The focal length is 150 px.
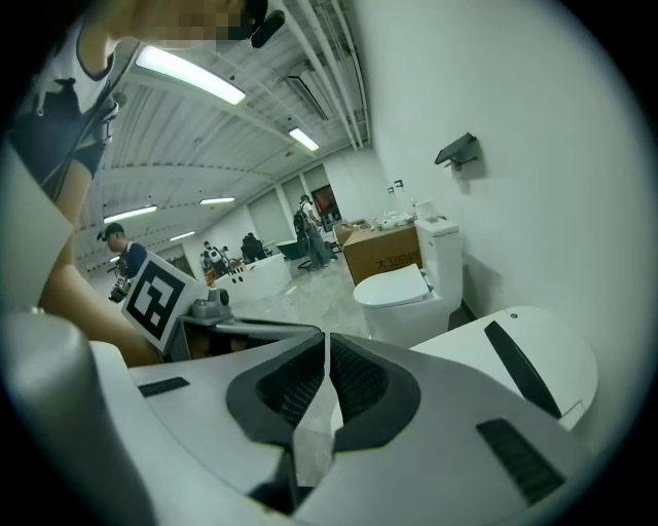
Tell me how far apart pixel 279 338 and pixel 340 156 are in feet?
16.188

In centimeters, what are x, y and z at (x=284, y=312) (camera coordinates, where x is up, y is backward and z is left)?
(-67.7, -186.2, 56.5)

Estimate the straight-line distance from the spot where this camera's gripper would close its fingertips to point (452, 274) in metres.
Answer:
0.727

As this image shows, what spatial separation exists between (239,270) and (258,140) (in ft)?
8.280

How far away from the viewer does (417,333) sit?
2.465 ft

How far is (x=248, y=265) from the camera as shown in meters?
2.708

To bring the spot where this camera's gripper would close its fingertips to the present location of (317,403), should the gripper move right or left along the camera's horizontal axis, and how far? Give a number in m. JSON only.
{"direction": "left", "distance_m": 0.059}

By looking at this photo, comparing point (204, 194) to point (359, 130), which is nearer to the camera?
point (359, 130)

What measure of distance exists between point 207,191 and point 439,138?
4775 mm

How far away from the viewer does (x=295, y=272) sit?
11.395 feet

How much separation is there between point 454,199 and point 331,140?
3.838m

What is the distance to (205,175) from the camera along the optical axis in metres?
2.617

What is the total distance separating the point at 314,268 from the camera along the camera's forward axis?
10.735 feet

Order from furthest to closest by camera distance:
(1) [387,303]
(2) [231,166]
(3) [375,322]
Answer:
1. (2) [231,166]
2. (3) [375,322]
3. (1) [387,303]

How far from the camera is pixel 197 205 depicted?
356.2cm

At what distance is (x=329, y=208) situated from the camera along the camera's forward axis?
457.8 cm

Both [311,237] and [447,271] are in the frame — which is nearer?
[447,271]

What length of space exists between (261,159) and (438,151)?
3780mm

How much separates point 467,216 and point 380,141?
8.251 feet

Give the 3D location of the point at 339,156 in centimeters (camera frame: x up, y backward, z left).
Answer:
(297.0, -400.0, -31.1)

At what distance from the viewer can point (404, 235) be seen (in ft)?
3.558

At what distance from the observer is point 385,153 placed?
7.900 ft

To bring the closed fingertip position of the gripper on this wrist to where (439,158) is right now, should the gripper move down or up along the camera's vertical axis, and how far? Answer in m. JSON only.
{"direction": "up", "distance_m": 0.564}

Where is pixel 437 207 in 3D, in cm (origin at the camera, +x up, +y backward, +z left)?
(41.3, -104.3, -85.3)

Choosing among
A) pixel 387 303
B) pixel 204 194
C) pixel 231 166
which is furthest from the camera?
pixel 204 194

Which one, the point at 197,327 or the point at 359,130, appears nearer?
the point at 197,327

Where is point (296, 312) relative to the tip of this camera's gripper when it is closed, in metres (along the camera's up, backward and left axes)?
(-0.587, -1.671, 0.380)
